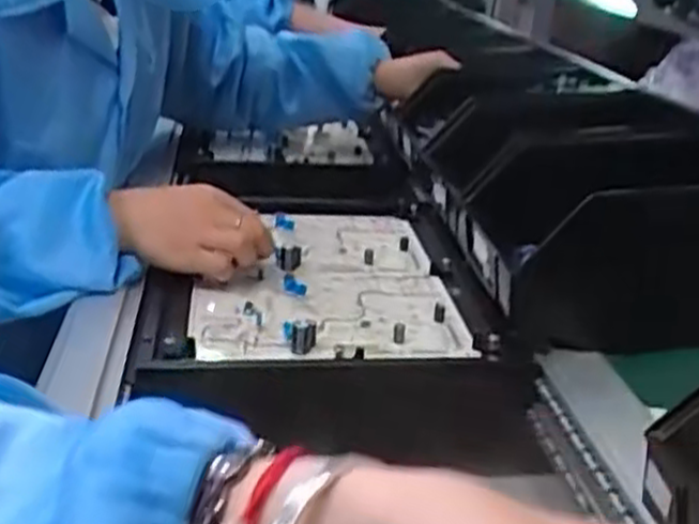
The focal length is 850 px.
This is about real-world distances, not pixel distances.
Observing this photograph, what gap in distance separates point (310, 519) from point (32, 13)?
549mm

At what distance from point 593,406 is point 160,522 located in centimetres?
35.1

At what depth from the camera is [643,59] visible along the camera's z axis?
1.099 m

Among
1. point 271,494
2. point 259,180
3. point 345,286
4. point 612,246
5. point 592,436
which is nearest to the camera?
point 271,494

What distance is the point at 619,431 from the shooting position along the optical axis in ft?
1.642

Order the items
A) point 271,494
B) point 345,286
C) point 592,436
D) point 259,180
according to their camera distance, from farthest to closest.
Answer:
1. point 259,180
2. point 345,286
3. point 592,436
4. point 271,494

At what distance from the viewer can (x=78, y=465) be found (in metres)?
0.232

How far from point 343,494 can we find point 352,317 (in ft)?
1.347

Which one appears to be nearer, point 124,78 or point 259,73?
point 124,78

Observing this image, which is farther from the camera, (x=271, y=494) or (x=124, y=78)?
(x=124, y=78)

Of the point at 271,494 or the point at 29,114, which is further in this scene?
the point at 29,114

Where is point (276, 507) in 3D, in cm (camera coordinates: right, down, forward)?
(-1.9, 6.5, 22.6)

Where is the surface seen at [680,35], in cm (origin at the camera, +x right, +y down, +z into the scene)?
(41.3, -28.2, 105.0)

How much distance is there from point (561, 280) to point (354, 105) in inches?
14.57

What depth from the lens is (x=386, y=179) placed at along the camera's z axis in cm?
96.9

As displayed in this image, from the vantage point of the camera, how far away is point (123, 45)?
75.9 centimetres

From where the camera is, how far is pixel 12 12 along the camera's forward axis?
63.6 centimetres

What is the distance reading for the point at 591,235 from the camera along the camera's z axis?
24.00 inches

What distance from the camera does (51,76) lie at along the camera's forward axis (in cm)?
69.3

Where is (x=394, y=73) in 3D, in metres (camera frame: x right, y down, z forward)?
(0.054, -0.225, 1.011)

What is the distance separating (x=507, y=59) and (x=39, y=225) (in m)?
0.658

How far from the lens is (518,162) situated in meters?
0.688
